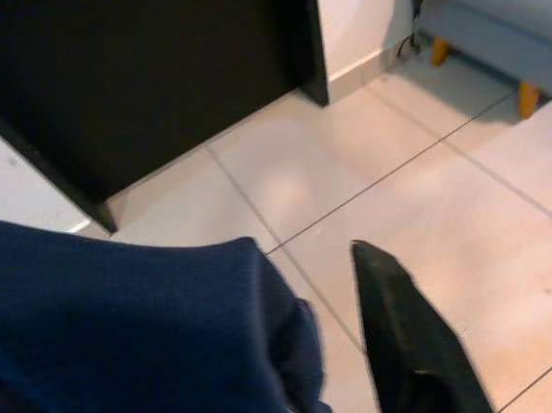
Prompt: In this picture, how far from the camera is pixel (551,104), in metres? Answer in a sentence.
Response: Pixel (551,104) appears at a camera distance of 1.101m.

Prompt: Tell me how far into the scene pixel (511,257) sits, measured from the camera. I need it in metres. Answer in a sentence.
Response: The estimated depth of pixel (511,257) from the camera is 0.897m.

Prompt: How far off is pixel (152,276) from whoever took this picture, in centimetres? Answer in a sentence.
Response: In this image, the depth of pixel (152,276) is roughly 7.1cm.

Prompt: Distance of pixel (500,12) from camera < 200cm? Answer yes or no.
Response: Yes.

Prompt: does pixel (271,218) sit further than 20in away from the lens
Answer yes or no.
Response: Yes.

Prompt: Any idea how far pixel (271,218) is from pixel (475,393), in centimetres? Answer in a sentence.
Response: The distance of pixel (271,218) from pixel (475,393) is about 100.0cm.

